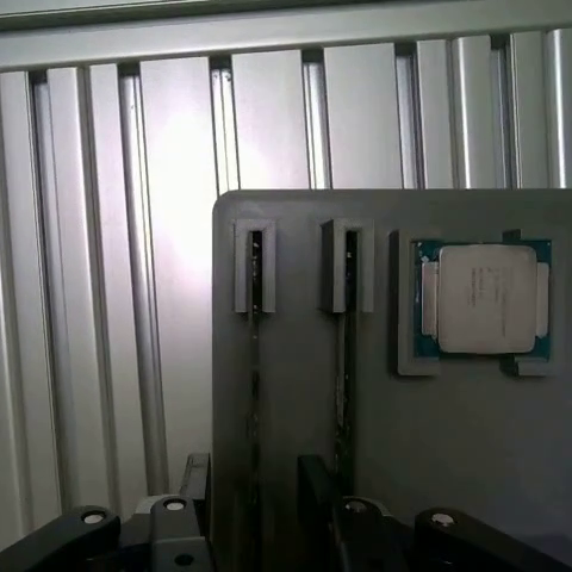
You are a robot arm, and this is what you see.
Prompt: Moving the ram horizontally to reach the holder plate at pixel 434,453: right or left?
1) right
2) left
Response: 1

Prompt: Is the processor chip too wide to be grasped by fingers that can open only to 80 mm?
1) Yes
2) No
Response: 2

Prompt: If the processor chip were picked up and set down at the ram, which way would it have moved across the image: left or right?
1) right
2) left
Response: 2

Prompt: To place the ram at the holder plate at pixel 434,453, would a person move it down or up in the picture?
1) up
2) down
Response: 2

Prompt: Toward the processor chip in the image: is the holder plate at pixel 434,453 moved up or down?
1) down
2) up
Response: 2

